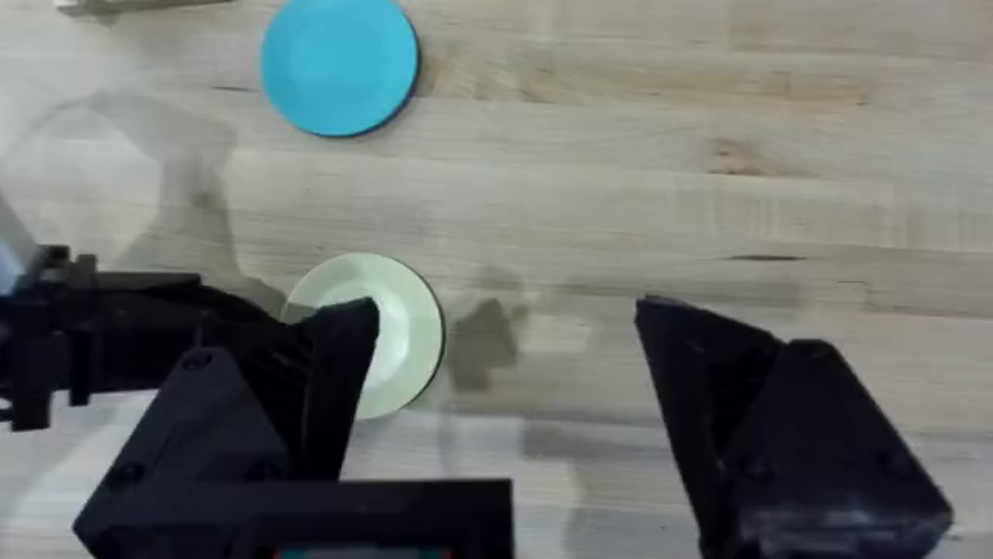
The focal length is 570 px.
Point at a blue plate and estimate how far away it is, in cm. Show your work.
Pixel: (339, 45)
Edge pixels: (261, 68), (416, 68)
Size in the image = 416 - 261 = 155 px
Real size: about 11.4 cm
Depth = focal length * real size / size in the image = 570 * 11.4 / 155 = 41.9 cm
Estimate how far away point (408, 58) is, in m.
0.409
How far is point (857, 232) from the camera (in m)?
0.393
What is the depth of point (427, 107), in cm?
41.3
